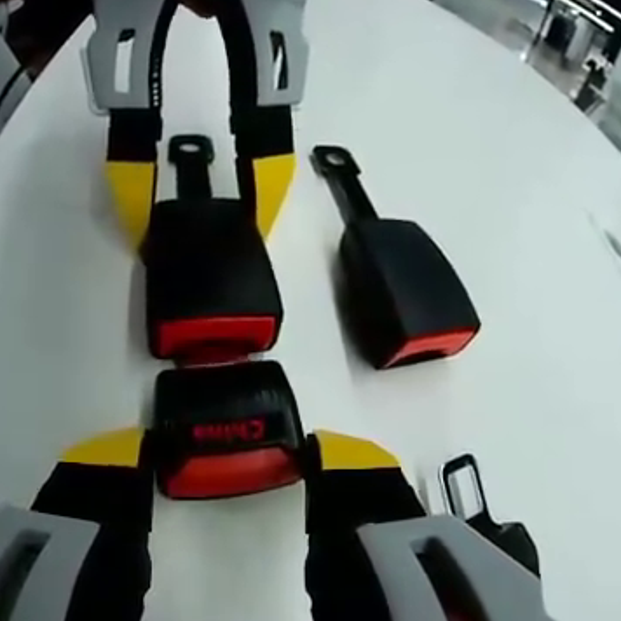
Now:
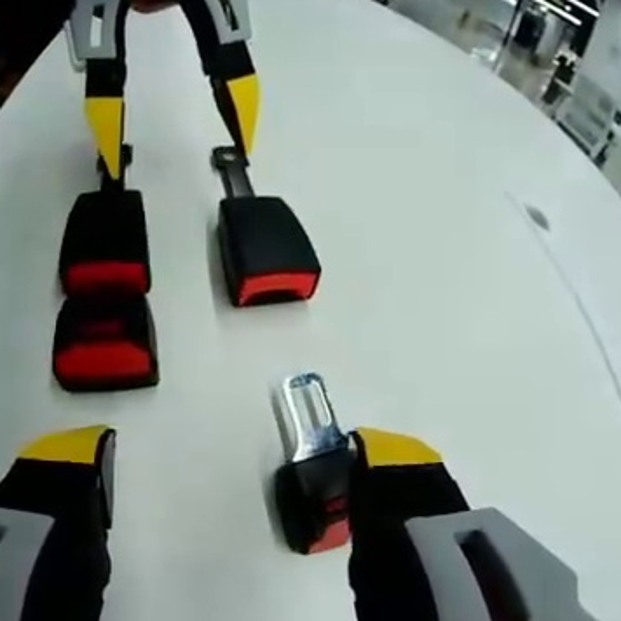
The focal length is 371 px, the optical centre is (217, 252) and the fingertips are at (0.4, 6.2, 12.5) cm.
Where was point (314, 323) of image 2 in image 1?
[457, 386]
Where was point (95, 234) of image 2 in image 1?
[197, 276]
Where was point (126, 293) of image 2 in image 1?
[249, 361]
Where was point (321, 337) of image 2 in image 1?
[468, 405]
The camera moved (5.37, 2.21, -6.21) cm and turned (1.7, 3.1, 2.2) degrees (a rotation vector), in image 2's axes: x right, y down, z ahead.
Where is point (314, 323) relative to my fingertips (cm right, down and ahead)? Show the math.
Same point in image 1: (457, 386)
Lens distortion: too large to triangulate
Depth by eye ≈ 21.3 cm
Right of the camera ≈ 5.8 cm
Down from the camera ≈ 4.2 cm
Offset = (right, down, depth) - fingertips = (5.8, 4.2, 21.3) - (0.4, 6.2, 12.5) = (5.4, -2.0, 8.8) cm
If I closed now, would that point be between the fingertips? no
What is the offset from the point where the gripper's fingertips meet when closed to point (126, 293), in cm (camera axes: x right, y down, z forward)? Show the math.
Same point in image 1: (249, 361)
Lens distortion: small
Without the rotation = (249, 361) rotated by (-1.7, -3.1, -2.2) degrees = (233, 372)
Parallax in x = 233 - 126 = 107 px
Pixels from centre = 233 - 217 = 16 px
Depth = (focal length × move right - pixels from centre × move ahead) / parallax = (371 × 5.37 - 16 × (-6.21)) / 107 = (1992.27 - (-99.36)) / 107 = 2091.63 / 107 = 19.5 cm
Right of the camera = (x - centre x) × depth / focal length = (126 - 217) × 19.5 / 371 = -4.8 cm
Down from the camera = (y - centre y) × depth / focal length = (293 - 252) × 19.5 / 371 = 2.2 cm
Offset = (right, down, depth) - fingertips = (-4.8, 2.2, 19.5) - (0.4, 6.2, 12.5) = (-5.2, -4.0, 7.0) cm
If I closed now, would that point be between the fingertips? no
